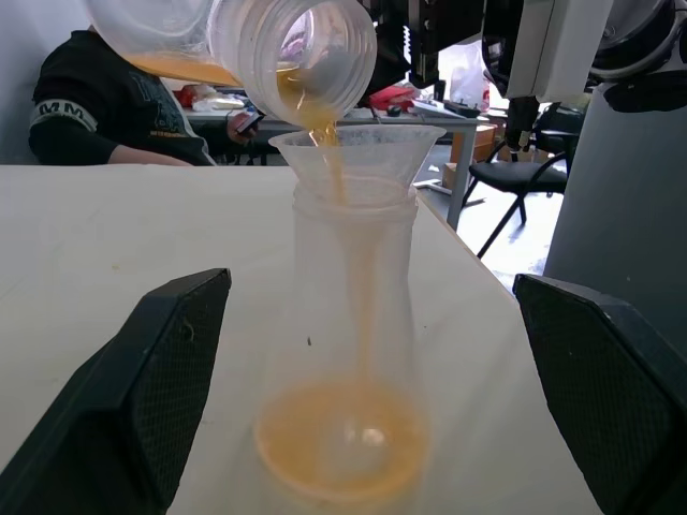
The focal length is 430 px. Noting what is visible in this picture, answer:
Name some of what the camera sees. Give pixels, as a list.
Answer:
- bottle (348, 354)
- funnel (354, 162)

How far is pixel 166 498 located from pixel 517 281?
84 mm

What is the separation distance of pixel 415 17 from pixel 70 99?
911mm

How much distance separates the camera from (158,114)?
92.9 cm

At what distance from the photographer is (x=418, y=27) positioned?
0.16m

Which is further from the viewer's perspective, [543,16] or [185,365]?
[543,16]

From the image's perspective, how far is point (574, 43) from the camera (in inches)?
5.34

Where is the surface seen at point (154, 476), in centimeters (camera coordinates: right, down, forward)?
(-2.8, 3.2, 6.2)

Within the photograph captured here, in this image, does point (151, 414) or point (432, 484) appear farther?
point (432, 484)

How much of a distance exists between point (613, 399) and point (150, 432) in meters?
0.07

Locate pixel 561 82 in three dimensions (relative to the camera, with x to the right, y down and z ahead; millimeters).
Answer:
(74, -61, 143)

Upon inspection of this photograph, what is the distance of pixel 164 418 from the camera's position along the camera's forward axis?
0.06 m

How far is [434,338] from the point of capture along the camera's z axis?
28.9 centimetres

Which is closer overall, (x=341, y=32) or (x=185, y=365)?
(x=185, y=365)

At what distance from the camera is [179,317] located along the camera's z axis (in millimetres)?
70

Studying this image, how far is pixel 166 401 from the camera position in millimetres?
65

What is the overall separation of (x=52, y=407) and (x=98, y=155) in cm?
88.0

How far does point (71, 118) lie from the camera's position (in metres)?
0.81
